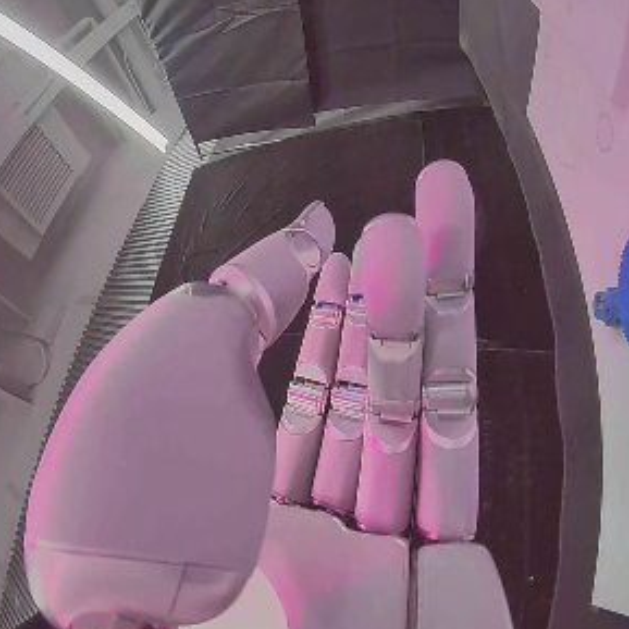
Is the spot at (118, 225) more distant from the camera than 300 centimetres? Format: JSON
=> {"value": false}
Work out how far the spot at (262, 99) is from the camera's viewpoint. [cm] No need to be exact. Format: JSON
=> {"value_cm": 115}
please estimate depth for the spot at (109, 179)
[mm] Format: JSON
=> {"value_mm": 1793}
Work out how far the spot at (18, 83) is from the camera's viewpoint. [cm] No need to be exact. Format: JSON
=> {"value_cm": 102}
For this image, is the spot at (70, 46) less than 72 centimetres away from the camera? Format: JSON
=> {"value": false}
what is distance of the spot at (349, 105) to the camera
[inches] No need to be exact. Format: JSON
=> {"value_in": 47}
